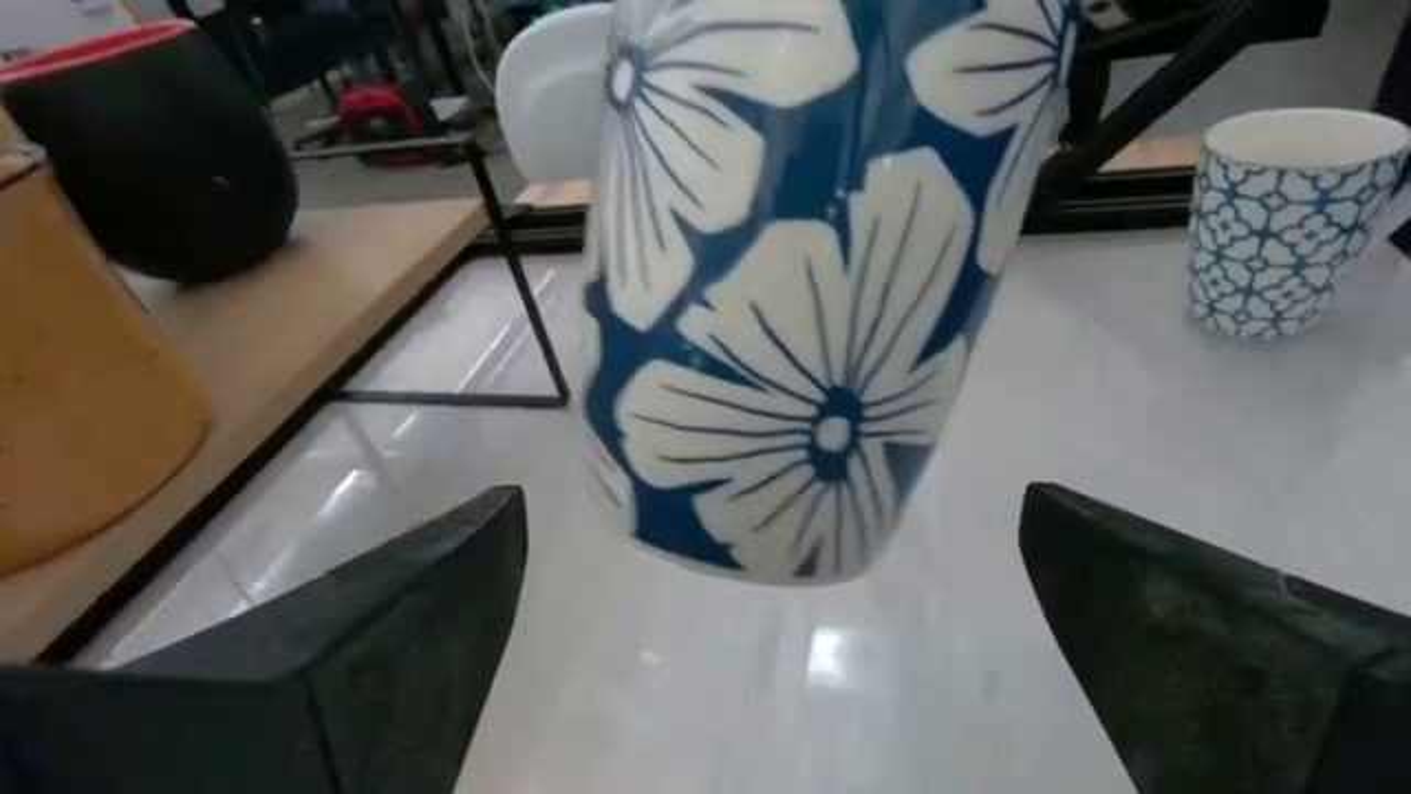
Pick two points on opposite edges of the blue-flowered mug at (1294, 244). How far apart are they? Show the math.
True size: about 12.1 cm
Edge pixels: (1286, 335), (1307, 109)
Size in the image = sqrt((1307 - 1286)^2 + (335 - 109)^2) = 227 px
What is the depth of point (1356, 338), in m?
0.405
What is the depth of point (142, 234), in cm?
33.8
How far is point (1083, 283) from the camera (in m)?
0.499
